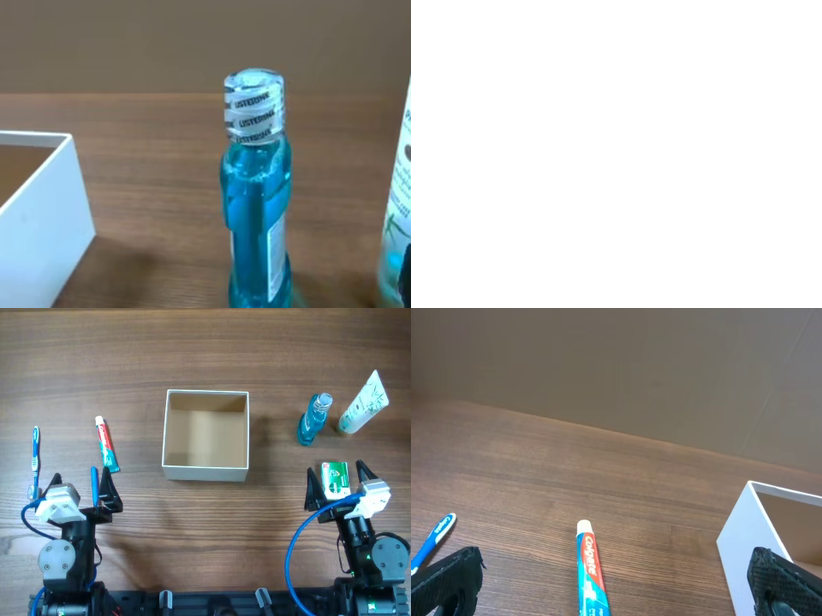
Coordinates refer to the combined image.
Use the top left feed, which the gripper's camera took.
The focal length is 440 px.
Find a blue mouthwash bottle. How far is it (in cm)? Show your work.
Location: (254, 214)
Opposite edges: (223, 208), (287, 208)
Apparent size = 287 - 223 = 64 px
Actual size ≈ 3.5 cm
Depth = focal length · actual size / apparent size = 440 · 3.5 / 64 = 24.1 cm
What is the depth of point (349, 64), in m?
0.58
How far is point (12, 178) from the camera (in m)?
0.37
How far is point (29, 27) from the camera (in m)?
0.64
